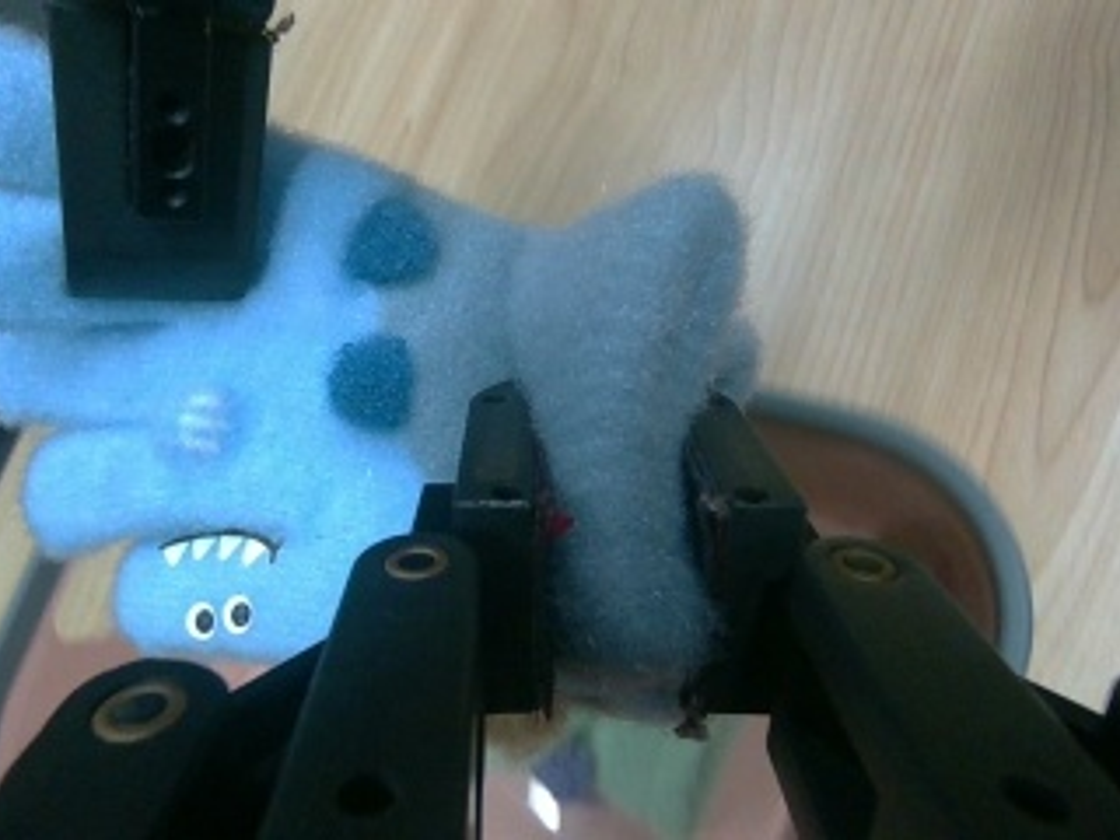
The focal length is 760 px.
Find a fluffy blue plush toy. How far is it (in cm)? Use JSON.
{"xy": [253, 418], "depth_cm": 10.4}
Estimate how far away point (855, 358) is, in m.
0.239
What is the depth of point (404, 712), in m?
0.053
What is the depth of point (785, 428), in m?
0.162
